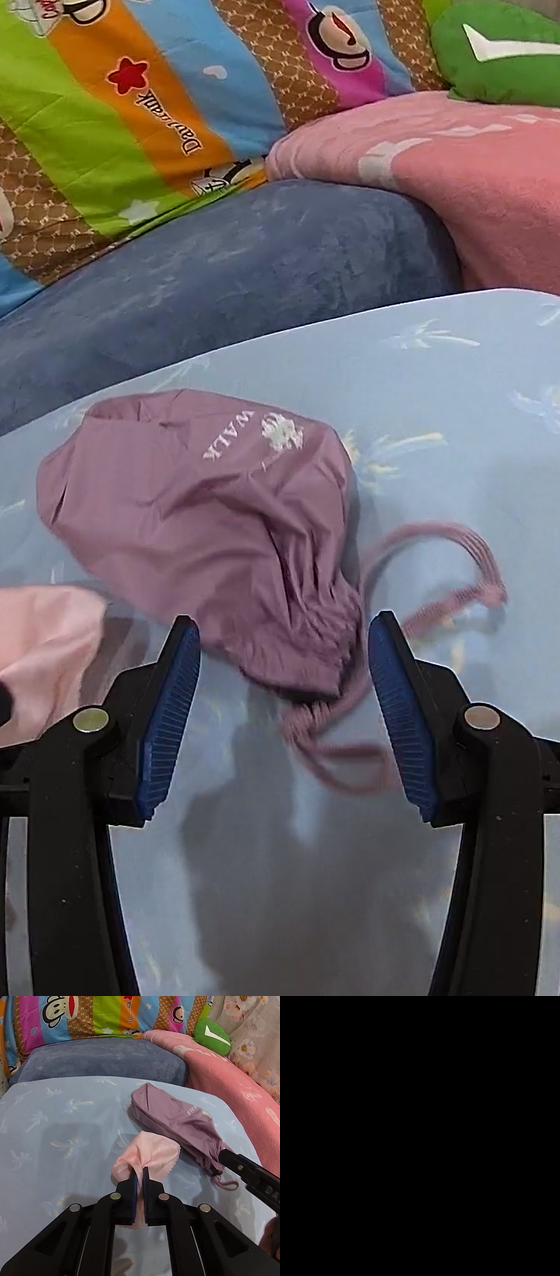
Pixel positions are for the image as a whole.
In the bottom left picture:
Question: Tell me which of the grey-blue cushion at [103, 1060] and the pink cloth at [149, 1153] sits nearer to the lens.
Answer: the pink cloth

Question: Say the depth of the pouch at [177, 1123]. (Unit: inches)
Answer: 7.1 inches, roughly.

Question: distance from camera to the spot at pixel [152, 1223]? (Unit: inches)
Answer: I'd say 2.5 inches.

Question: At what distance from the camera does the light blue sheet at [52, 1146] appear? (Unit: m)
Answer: Maybe 0.156 metres.

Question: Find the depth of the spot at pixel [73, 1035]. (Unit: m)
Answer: The spot at pixel [73, 1035] sits about 0.482 metres away.

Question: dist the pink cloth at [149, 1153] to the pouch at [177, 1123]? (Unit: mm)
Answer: The distance is about 78 millimetres.

